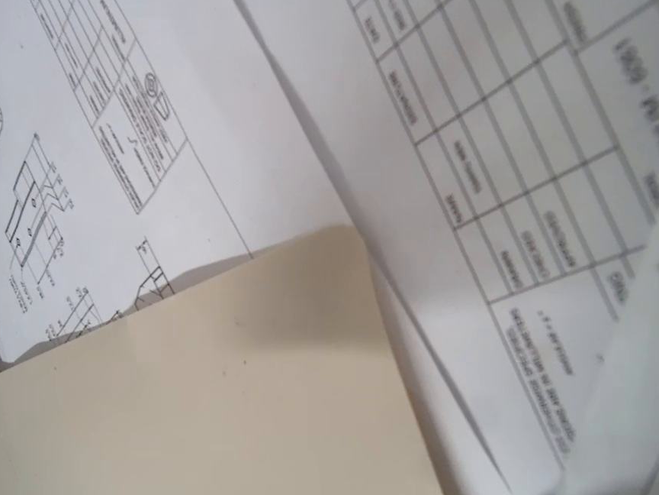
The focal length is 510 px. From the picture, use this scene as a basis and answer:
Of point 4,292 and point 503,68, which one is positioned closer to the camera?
point 503,68

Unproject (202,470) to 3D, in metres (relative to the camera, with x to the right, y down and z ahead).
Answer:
(-0.039, 0.064, 0.155)

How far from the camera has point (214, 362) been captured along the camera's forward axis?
0.139 m

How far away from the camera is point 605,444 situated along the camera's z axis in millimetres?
80

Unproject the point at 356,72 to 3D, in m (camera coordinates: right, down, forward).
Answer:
(0.005, -0.029, 0.092)

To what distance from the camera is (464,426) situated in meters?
0.096

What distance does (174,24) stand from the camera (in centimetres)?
11.7

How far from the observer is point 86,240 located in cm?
16.6

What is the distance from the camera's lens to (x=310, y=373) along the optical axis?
0.118 m

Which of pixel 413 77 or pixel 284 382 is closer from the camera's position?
pixel 413 77

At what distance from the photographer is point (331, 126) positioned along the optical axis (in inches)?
3.84

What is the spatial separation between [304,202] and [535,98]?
0.160 ft

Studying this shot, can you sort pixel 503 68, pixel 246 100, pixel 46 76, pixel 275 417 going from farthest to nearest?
pixel 46 76, pixel 275 417, pixel 246 100, pixel 503 68

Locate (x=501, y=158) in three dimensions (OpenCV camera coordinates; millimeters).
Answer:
(27, -13, 80)

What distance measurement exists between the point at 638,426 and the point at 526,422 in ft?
0.057

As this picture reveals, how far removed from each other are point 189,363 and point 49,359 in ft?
0.309

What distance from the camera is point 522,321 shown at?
8.4 cm

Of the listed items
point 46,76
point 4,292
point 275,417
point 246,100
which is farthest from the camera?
point 4,292

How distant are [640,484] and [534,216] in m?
0.042

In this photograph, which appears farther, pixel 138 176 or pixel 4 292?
pixel 4 292

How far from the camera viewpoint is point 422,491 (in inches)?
4.20

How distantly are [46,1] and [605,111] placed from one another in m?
0.149
